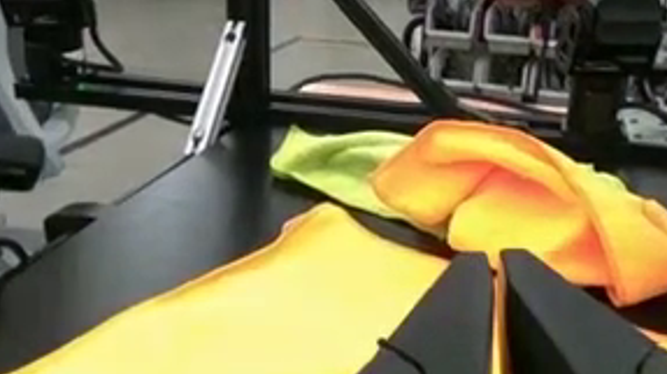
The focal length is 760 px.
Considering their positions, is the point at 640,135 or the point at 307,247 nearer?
the point at 307,247

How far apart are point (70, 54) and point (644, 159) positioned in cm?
63.3

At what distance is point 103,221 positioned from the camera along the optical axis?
1.852 feet

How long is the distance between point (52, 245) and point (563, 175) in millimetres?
345

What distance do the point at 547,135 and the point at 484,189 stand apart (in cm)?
25.4

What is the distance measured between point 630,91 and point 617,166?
8.8 centimetres

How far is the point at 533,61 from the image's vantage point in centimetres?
216.7

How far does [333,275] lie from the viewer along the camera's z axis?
0.487 metres

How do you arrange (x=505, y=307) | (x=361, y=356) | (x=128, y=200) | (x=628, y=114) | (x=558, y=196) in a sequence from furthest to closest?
(x=628, y=114)
(x=128, y=200)
(x=558, y=196)
(x=361, y=356)
(x=505, y=307)

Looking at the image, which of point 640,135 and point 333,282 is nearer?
point 333,282

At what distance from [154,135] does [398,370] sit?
3262 mm

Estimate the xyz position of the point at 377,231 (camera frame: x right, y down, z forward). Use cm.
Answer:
(3.4, 3.2, 55.4)

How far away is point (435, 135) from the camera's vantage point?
54.3 cm

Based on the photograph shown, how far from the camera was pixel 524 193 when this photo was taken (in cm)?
49.7

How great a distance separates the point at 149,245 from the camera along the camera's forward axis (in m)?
0.533

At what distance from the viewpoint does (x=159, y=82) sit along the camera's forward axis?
0.871 meters

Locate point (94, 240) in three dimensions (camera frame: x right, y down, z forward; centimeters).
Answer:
(-16.1, 3.6, 53.6)

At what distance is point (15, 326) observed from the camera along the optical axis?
17.32 inches

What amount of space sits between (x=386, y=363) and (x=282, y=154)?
60.7 cm

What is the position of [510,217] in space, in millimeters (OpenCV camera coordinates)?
(117, 20, 490)

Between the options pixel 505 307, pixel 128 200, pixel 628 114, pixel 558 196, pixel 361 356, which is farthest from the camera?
pixel 628 114

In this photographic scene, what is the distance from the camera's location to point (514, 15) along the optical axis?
2239mm

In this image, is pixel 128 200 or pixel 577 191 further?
pixel 128 200
